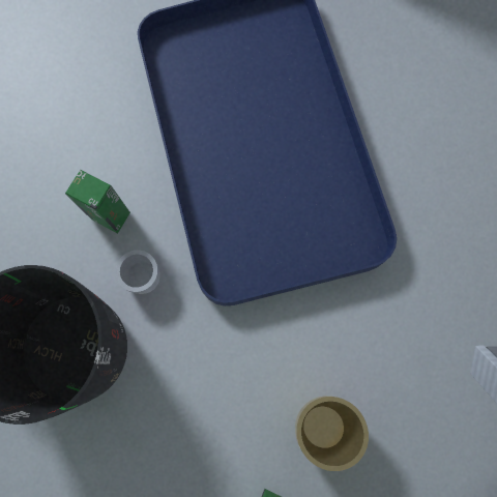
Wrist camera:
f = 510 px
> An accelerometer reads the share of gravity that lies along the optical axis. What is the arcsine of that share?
77 deg
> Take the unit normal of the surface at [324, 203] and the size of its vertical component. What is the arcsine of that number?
90 deg
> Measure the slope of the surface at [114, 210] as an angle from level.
90 deg
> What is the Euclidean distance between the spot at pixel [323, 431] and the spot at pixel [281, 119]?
9.8 inches
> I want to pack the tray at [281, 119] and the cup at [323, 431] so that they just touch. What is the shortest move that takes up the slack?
3.1 inches
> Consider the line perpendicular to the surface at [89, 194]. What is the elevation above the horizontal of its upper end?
90 deg
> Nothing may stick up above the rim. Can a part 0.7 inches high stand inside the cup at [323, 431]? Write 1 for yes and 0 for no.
1
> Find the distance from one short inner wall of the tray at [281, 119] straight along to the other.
10.1 inches
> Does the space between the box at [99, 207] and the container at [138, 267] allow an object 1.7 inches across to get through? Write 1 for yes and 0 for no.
0
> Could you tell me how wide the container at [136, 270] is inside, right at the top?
1.0 inches
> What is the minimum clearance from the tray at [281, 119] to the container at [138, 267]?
1.0 inches
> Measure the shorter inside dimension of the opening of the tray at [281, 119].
5.9 inches
